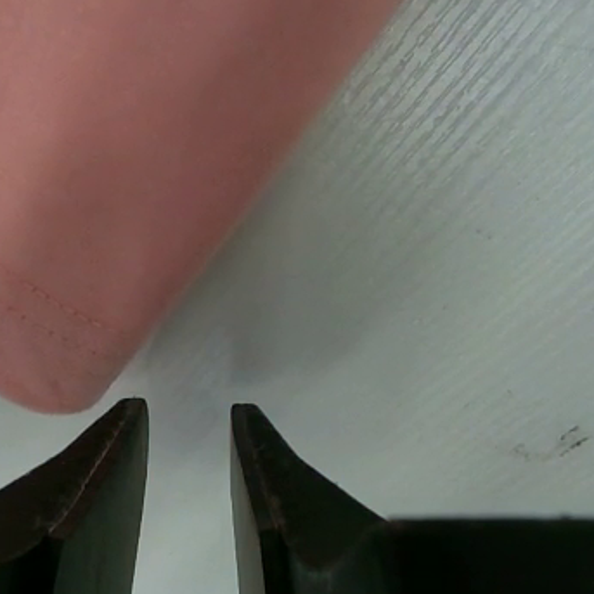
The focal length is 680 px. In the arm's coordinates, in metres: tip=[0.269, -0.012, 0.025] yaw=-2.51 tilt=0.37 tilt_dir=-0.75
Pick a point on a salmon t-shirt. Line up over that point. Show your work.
Salmon t-shirt: pixel (2, 122)
Spot straight below the gripper: (193, 387)
Error right in the picture ≈ -0.035 m
Error up in the picture ≈ 0.062 m
Picture right, in the arm's axes = (cos(yaw), sin(yaw)) = (cos(-2.51), sin(-2.51)) = (-0.807, -0.590)
Picture up, in the arm's axes = (-sin(yaw), cos(yaw)) = (0.590, -0.807)
Move = error right × picture right + error up × picture up = -0.035 × (-0.807, -0.590) + 0.062 × (0.590, -0.807) = (0.065, -0.029) m
Goal = tip + move = (0.269, -0.012) + (0.065, -0.029) = (0.334, -0.041) m
Length of the move = √(0.065² + (-0.029)²) = 0.071 m
Lined up before the move (within 0.02 m)? 0.071 ≥ 0.02, so no
